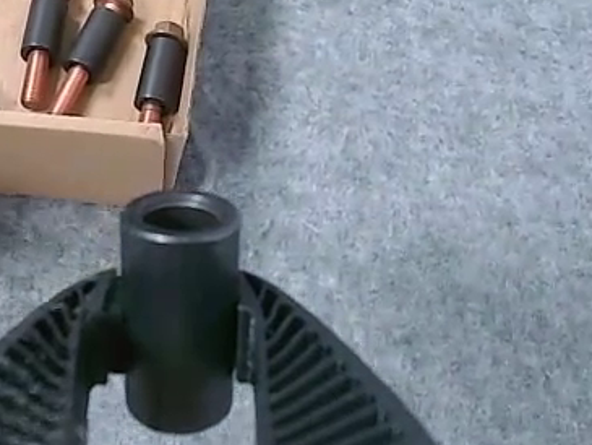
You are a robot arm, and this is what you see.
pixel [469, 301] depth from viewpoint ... 324mm
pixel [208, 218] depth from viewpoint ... 132mm
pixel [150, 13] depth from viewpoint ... 356mm
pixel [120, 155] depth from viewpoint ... 275mm
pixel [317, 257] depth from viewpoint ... 321mm
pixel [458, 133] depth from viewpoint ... 353mm
